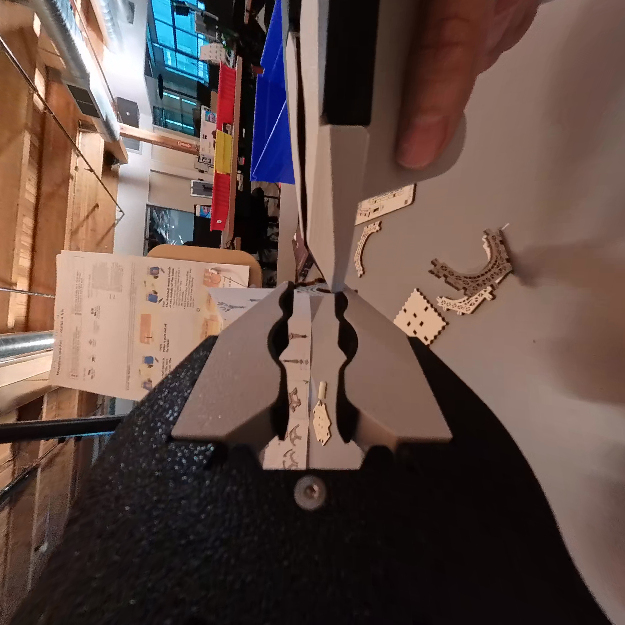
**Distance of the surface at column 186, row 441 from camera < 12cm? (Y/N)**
Y

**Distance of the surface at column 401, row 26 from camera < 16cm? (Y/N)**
Y

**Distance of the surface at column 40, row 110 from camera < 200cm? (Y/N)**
N

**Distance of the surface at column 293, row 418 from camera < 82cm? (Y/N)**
Y

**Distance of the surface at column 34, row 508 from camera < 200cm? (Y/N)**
N

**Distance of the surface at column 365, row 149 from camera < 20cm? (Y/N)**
Y

